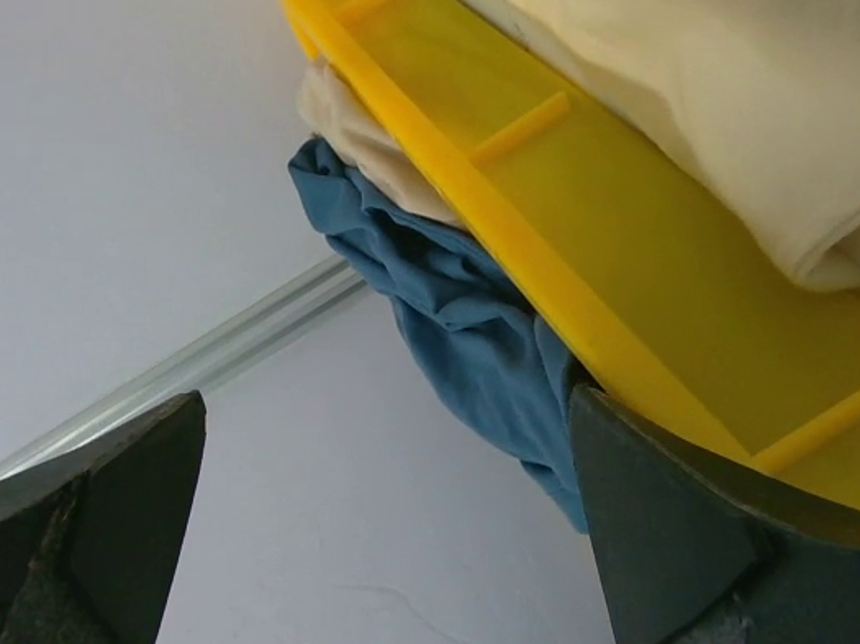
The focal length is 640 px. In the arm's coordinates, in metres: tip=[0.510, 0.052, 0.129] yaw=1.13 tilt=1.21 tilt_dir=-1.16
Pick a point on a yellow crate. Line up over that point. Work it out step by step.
Yellow crate: pixel (646, 233)
Where the gripper would land: (794, 163)
Offset right in the picture: about 0.002 m
Offset up in the picture: about -0.028 m
Picture right, in the arm's axes = (cos(yaw), sin(yaw)) = (cos(1.13), sin(1.13)) = (0.427, 0.904)
Picture up, in the arm's axes = (-sin(yaw), cos(yaw)) = (-0.904, 0.427)
Move = offset right * picture right + offset up * picture up = 0.002 * (0.427, 0.904) + (-0.028) * (-0.904, 0.427) = (0.026, -0.010) m
Target = tip + move = (0.510, 0.052) + (0.026, -0.010) = (0.536, 0.042) m
Distance to move = sqrt(0.026^2 + (-0.010)^2) = 0.028 m
Already lined up (within 0.02 m)? 0.028 >= 0.02, so no
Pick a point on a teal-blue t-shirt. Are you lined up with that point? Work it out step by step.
Teal-blue t-shirt: pixel (474, 340)
Where the gripper would land: (794, 163)
Offset right in the picture: about 0.014 m, after correcting for the viewing angle (in raw pixels, the point is left of the landing spot)
Offset up in the picture: about -0.092 m
Picture right, in the arm's axes = (cos(yaw), sin(yaw)) = (cos(1.13), sin(1.13)) = (0.427, 0.904)
Picture up, in the arm's axes = (-sin(yaw), cos(yaw)) = (-0.904, 0.427)
Move = offset right * picture right + offset up * picture up = 0.014 * (0.427, 0.904) + (-0.092) * (-0.904, 0.427) = (0.089, -0.027) m
Target = tip + move = (0.510, 0.052) + (0.089, -0.027) = (0.599, 0.025) m
Distance to move = sqrt(0.089^2 + (-0.027)^2) = 0.093 m
Lined up (within 0.02 m)? 0.093 >= 0.02, so no
